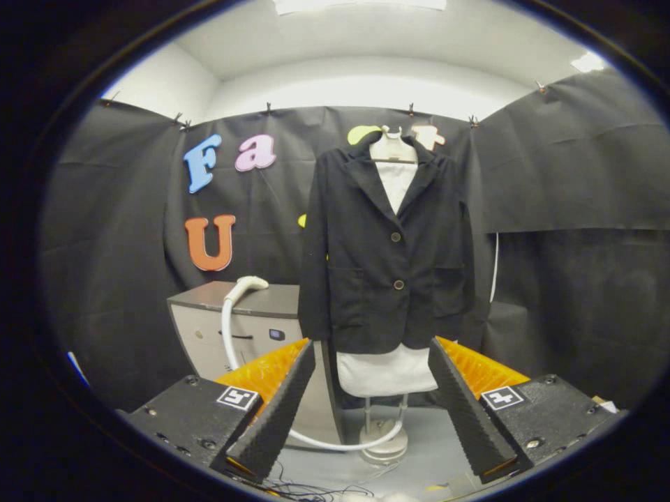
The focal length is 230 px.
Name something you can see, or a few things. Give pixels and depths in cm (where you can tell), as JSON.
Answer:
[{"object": "pole stand", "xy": [380, 456]}, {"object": "dark jacket", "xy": [386, 251], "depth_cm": 50.1}, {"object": "white dress form", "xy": [386, 373], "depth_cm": 49.8}, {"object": "grey cabinet", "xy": [236, 321], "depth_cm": 55.3}]

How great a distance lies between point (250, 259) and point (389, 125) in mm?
1027

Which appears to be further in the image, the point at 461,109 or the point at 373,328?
the point at 461,109

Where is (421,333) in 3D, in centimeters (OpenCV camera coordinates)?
(20.4, 23.5, 48.7)

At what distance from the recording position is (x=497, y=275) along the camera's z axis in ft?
3.011

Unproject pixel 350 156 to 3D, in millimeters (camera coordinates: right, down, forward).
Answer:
(29, -279, 532)

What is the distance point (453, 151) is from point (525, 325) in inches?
43.55

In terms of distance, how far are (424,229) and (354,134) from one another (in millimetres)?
760

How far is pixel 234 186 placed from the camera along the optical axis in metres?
0.955

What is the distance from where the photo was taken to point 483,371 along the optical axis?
81 millimetres

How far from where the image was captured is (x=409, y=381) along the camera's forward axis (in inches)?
19.44

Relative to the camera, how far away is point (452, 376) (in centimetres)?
8.8

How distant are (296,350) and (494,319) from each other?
3.780 ft

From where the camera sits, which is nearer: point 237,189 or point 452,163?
point 452,163

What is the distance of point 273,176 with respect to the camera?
955 millimetres

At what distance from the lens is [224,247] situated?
38.82 inches

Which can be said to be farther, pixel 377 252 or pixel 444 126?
pixel 444 126

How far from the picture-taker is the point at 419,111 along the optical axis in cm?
96.8
